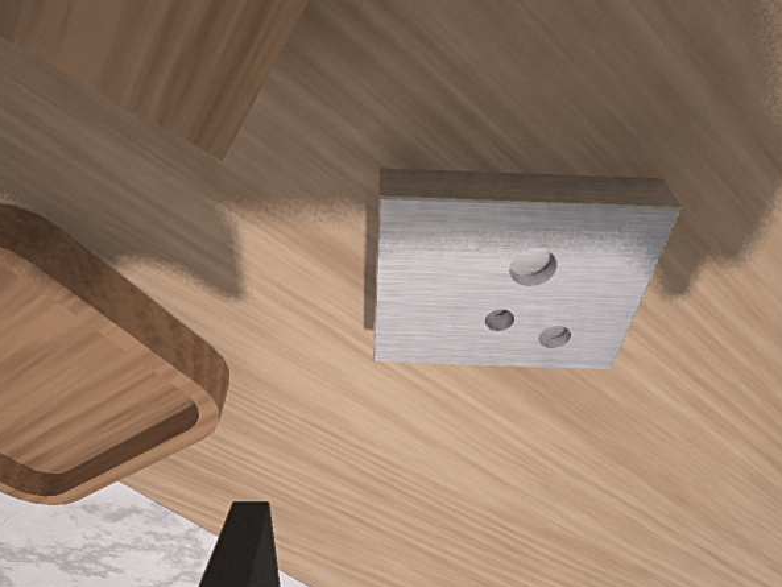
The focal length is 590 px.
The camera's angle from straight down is 40 degrees.
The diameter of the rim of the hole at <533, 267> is 1 centimetre.
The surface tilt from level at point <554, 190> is 90 degrees.
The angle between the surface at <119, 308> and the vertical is 0 degrees.
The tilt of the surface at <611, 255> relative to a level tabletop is 0 degrees.
